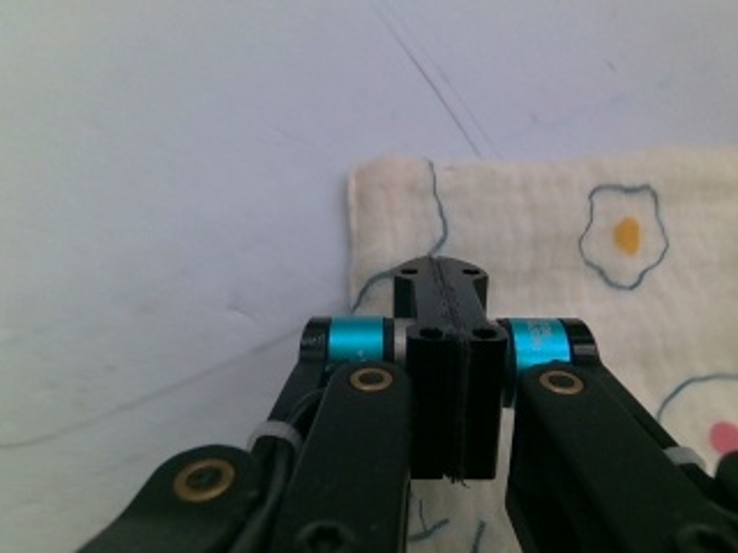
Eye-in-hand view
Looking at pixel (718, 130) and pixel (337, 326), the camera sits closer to pixel (337, 326).
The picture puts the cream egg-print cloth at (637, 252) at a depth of 0.130 metres.
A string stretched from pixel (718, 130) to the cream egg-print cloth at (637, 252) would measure 0.058 metres.
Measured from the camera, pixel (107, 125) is 0.137 metres away.
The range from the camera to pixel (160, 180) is 0.130 metres.
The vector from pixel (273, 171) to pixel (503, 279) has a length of 0.066 metres.
